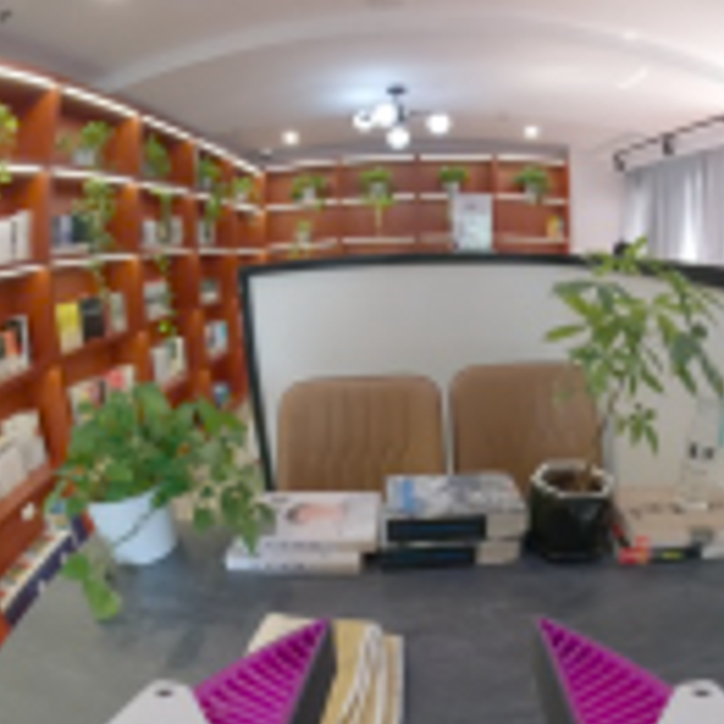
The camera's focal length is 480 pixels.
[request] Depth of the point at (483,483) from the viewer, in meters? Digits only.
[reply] 0.733
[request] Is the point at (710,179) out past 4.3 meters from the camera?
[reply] no
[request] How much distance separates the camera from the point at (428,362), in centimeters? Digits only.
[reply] 173.2
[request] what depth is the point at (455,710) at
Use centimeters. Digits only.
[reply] 39.9
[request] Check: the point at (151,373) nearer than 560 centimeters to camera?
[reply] yes
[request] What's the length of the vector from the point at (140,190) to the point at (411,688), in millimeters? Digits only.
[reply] 2942
